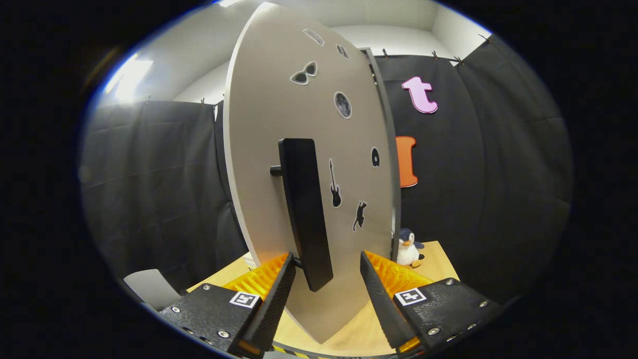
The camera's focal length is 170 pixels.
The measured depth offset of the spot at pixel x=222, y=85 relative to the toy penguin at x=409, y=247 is 530 millimeters.
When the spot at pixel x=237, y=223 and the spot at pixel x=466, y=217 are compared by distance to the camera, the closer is the spot at pixel x=466, y=217.
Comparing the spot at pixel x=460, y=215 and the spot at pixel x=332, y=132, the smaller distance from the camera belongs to the spot at pixel x=332, y=132.
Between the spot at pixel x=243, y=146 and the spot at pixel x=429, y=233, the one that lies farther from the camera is the spot at pixel x=429, y=233.
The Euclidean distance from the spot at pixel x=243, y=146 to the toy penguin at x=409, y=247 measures 700 millimeters.
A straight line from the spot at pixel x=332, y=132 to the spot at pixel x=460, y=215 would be 953 millimeters long.
